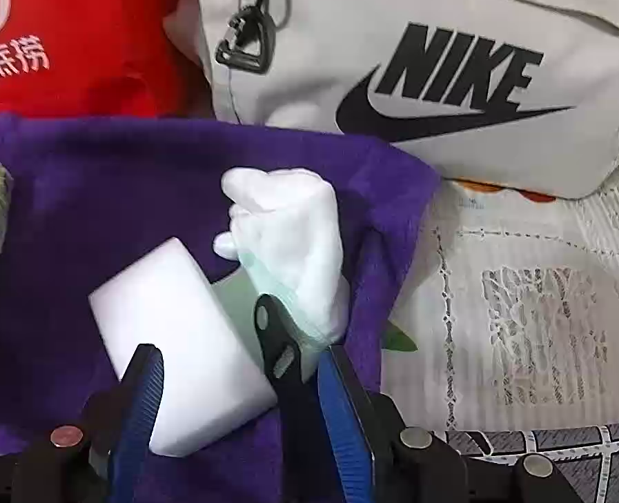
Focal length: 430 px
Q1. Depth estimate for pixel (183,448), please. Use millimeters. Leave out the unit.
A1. 143

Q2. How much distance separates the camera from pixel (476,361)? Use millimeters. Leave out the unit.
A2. 200

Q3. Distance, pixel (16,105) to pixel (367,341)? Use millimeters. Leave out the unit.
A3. 301

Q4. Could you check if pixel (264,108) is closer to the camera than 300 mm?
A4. Yep.

